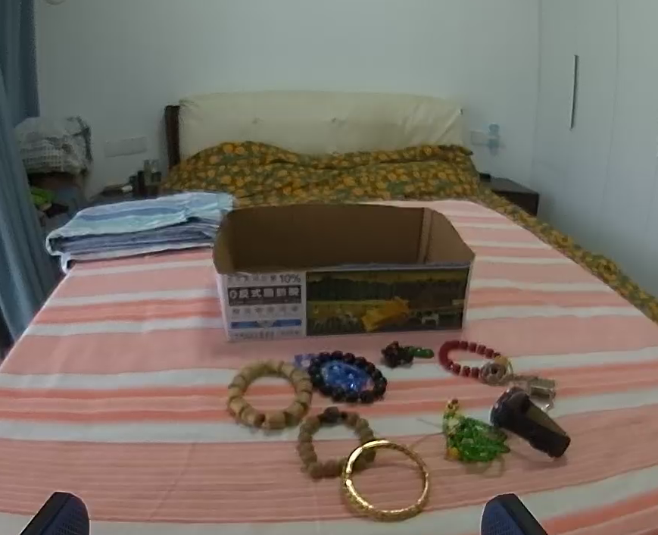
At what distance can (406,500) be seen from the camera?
0.303 meters

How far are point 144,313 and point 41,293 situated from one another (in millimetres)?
1683

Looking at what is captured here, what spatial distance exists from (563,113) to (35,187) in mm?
3142

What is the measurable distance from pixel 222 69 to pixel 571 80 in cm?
212.0

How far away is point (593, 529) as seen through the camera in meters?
0.267

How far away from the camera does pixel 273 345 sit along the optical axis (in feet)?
1.631

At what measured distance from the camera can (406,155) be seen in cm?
261.8

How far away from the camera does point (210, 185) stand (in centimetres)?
227.9

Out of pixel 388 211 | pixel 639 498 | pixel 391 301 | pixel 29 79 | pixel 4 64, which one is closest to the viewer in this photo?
pixel 639 498

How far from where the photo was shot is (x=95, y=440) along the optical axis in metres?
0.344

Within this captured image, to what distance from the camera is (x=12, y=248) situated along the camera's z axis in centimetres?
166.6

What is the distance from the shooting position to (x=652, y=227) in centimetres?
202.9

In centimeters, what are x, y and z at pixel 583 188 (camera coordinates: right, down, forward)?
(155.9, -55.4, 256.6)

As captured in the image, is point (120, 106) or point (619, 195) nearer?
point (619, 195)

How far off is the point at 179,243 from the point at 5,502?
0.542 metres

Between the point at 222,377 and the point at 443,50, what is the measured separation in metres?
2.841

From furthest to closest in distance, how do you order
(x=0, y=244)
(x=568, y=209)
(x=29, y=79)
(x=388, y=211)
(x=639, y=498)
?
(x=568, y=209) > (x=29, y=79) > (x=0, y=244) > (x=388, y=211) > (x=639, y=498)

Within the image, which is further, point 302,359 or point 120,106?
point 120,106

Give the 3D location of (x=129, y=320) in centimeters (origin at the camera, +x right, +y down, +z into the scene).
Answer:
(-24.8, 5.9, 54.5)

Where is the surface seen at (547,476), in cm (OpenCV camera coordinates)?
(18.1, 15.8, 32.2)

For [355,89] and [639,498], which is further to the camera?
[355,89]

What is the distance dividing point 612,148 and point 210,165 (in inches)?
87.29

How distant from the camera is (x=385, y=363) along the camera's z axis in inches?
18.55
